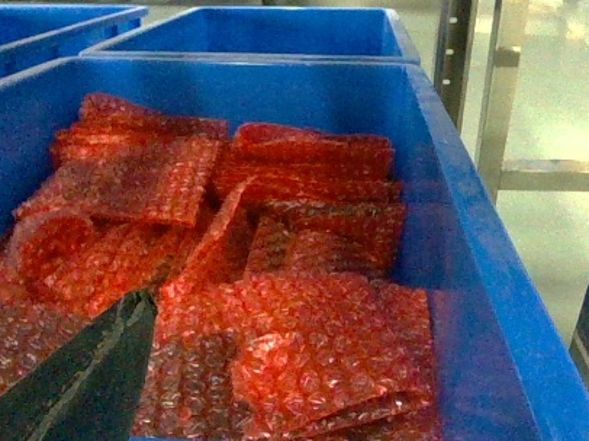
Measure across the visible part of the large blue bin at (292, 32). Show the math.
Real size ≈ 34.2 cm
Endpoints: (139, 30), (408, 35)
Apparent size = √((408 - 139)² + (35 - 30)²) = 269 px
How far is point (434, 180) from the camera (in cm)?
30.7
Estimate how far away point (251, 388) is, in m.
0.245
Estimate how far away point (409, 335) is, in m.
0.276
